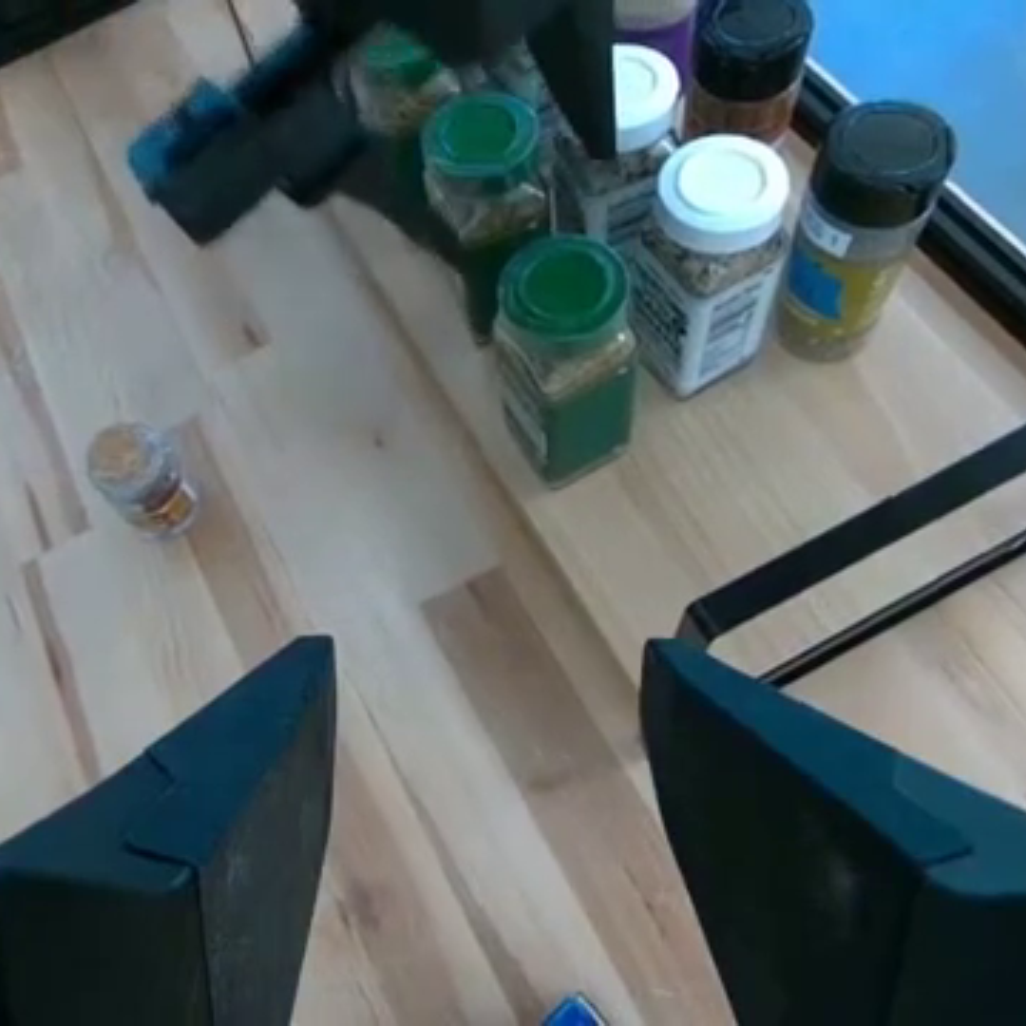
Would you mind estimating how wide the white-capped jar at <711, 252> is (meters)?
0.054

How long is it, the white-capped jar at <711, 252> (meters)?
0.108

